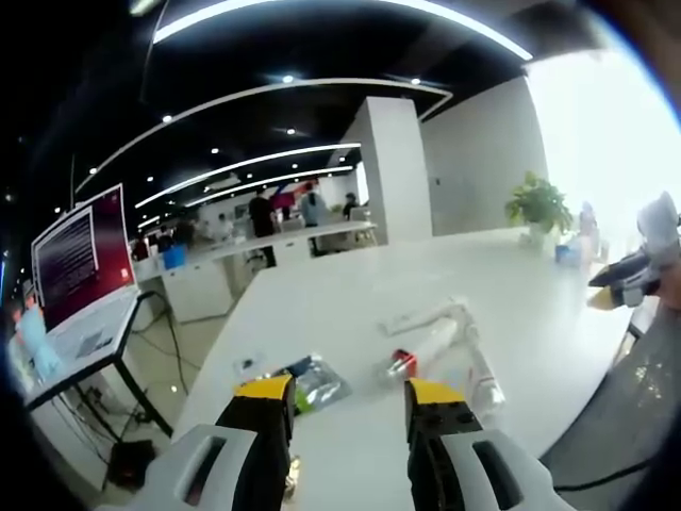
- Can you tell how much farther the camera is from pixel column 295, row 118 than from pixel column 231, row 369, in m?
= 2.57
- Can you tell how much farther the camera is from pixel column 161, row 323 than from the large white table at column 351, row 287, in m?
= 1.76
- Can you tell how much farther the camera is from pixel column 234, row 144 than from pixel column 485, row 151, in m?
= 1.17
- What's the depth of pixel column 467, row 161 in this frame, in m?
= 2.46
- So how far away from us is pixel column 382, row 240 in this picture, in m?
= 3.01
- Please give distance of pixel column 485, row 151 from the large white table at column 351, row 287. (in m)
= 2.70
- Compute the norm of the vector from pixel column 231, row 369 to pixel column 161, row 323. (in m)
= 3.42
